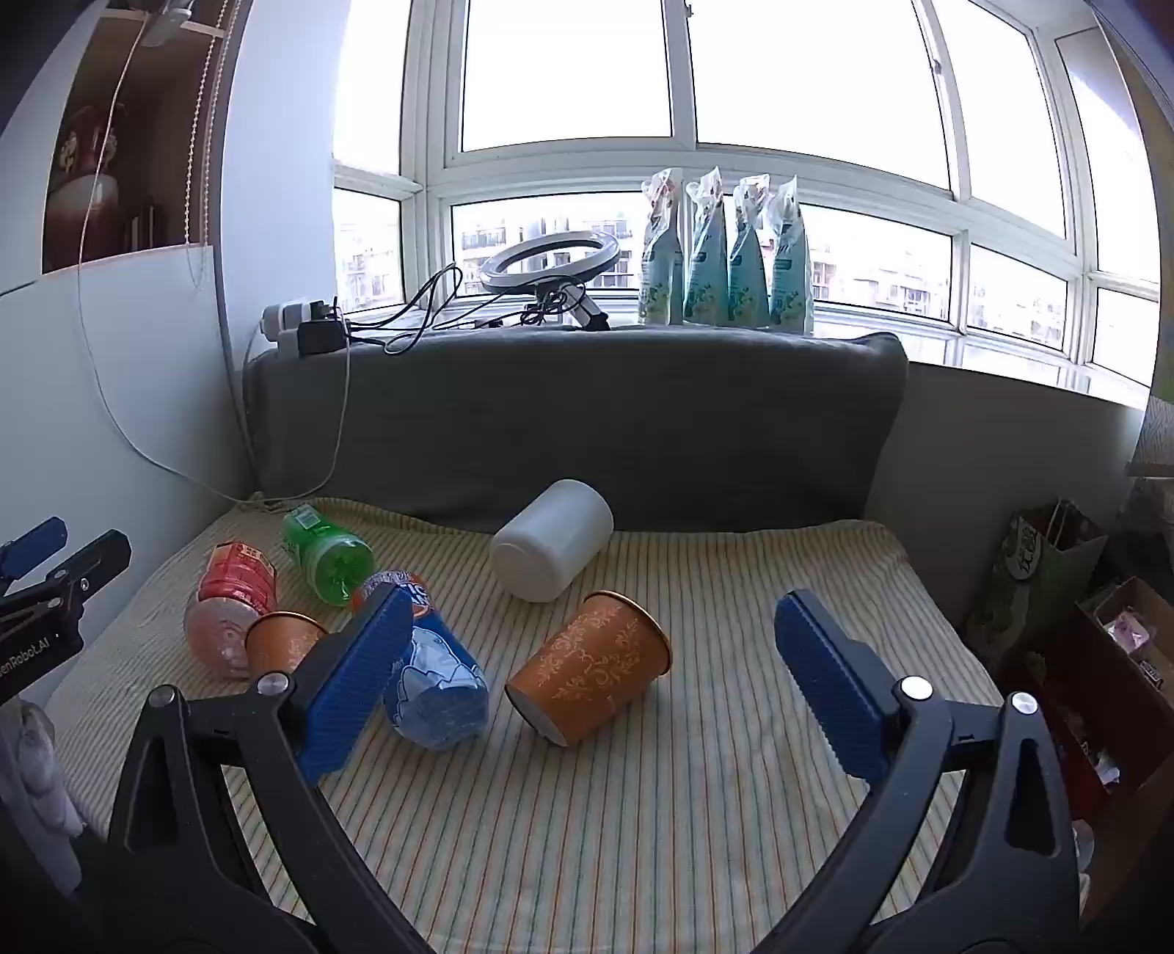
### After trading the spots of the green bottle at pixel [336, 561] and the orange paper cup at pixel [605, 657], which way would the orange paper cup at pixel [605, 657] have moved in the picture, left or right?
Left.

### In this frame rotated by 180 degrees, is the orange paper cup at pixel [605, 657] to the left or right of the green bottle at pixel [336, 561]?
Left.

